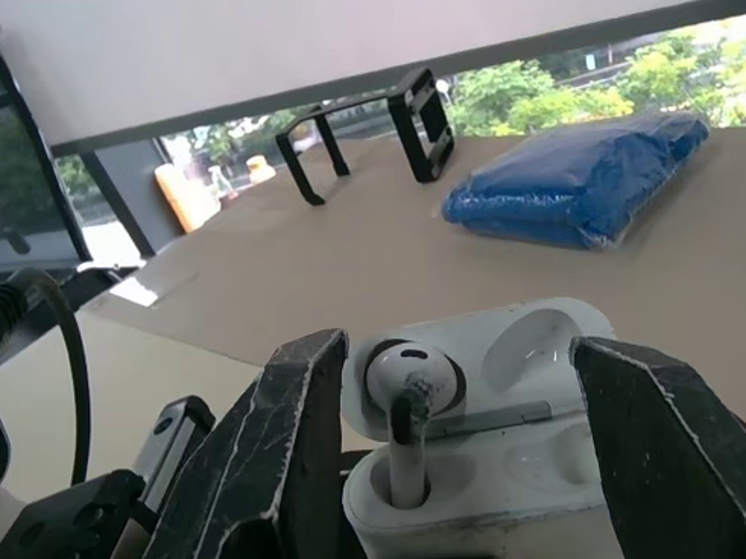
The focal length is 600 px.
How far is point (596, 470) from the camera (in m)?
0.099
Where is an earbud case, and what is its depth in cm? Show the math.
Location: (529, 505)
Opposite edges: (474, 313), (484, 555)
Size in pixels = sqrt((484 - 474)^2 + (555 - 313)^2) = 242 px
True size: about 4.2 cm
Distance = focal length * true size / size in pixels = 600 * 4.2 / 242 = 10.4 cm
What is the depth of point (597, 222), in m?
0.383
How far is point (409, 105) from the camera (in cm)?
54.5
